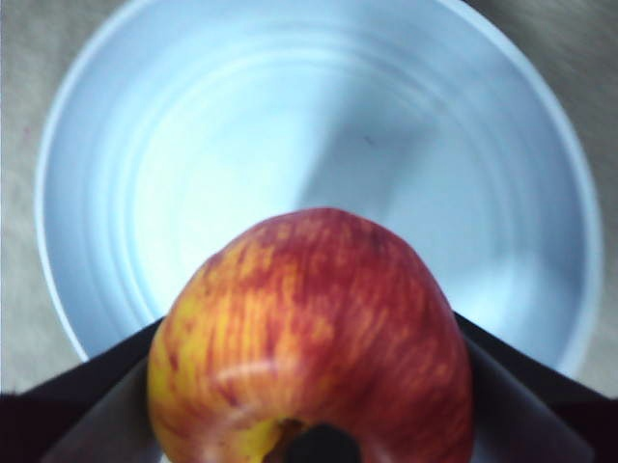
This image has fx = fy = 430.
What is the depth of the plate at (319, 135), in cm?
16.8
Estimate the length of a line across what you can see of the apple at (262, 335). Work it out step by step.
Actual size: about 6.1 cm
Edge pixels: (155, 335), (460, 335)
Size in the image = 460 - 155 = 305 px
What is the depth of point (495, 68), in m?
0.148
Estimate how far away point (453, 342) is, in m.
0.084
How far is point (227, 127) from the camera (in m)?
0.172
